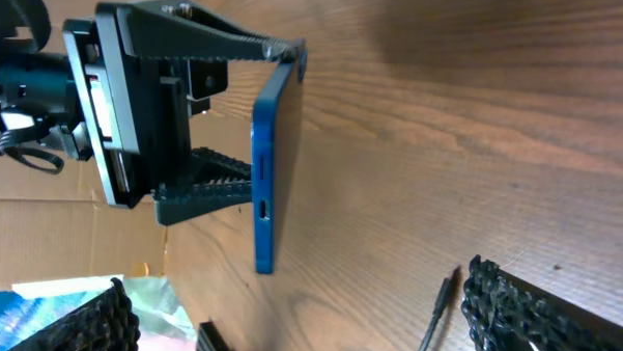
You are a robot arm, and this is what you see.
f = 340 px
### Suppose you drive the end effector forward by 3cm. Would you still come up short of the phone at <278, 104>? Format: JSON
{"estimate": true}

